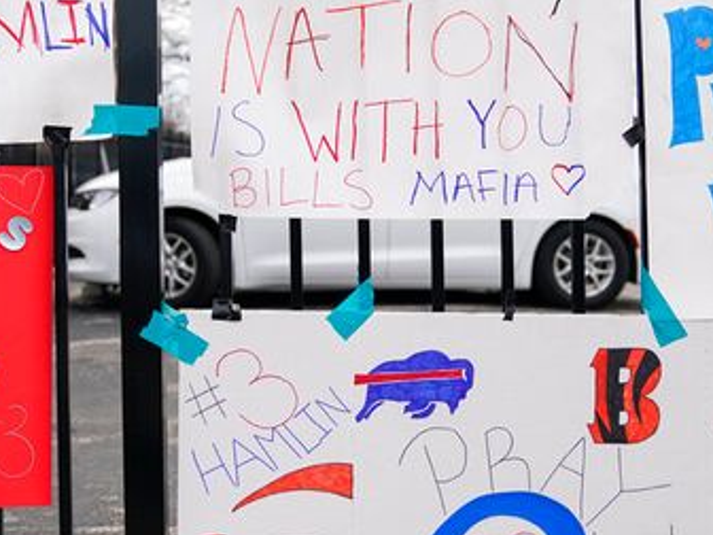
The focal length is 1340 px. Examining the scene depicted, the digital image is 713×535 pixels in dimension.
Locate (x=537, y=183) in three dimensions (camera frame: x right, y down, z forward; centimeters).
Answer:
(36, -17, 263)

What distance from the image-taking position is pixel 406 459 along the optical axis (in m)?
2.68

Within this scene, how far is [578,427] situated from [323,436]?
1.67 ft

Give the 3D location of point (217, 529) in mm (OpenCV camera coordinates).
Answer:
(-279, 525, 2700)

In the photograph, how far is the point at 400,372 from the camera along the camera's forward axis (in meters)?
2.65

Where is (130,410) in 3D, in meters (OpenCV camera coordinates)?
(-0.45, 0.29, 2.69)

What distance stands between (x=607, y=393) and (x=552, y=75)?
64cm

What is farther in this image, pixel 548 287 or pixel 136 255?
pixel 548 287

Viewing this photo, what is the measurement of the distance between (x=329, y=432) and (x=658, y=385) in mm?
664

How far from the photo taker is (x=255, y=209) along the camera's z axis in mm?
2623

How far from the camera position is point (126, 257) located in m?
2.66

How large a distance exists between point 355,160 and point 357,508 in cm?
70

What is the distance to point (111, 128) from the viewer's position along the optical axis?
260 cm

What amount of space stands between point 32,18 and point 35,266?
492 mm

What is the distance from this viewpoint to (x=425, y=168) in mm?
2620

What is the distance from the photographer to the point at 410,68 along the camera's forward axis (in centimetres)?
262

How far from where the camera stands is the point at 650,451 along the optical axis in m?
2.70

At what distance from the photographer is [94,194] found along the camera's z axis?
10644mm

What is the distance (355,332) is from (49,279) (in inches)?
24.3

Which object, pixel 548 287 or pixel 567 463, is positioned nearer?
pixel 567 463
